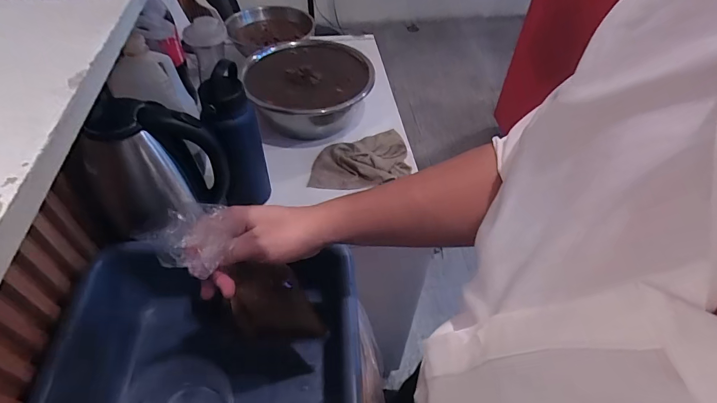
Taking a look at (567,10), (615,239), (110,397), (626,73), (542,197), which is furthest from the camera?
(567,10)

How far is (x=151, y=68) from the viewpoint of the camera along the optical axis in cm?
62.8

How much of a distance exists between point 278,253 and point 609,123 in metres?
0.31

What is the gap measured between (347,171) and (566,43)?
4.233 ft

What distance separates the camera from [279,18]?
1115 millimetres

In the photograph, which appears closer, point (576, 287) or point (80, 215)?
point (576, 287)

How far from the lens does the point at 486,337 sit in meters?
0.24

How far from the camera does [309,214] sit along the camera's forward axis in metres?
0.43

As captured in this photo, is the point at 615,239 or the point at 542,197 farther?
the point at 542,197

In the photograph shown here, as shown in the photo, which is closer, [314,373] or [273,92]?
[314,373]

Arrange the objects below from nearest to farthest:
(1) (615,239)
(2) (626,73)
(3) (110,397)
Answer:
1. (1) (615,239)
2. (2) (626,73)
3. (3) (110,397)

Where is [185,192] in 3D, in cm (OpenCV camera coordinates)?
(-27.3, -1.4, 64.3)

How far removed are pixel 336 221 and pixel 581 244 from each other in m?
0.26

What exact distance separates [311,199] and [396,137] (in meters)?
0.23

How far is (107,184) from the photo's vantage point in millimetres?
582

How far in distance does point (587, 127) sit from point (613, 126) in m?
0.02

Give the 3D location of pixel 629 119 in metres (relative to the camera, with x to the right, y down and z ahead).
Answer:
(0.137, -0.042, 0.206)

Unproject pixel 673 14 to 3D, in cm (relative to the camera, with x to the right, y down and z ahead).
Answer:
(15.6, -9.3, 20.2)

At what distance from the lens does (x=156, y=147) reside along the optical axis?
1.915ft

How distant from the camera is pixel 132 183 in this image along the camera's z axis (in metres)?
0.59

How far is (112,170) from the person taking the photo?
0.57 metres

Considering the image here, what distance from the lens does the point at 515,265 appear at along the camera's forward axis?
24.5 cm

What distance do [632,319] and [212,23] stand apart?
74.5cm
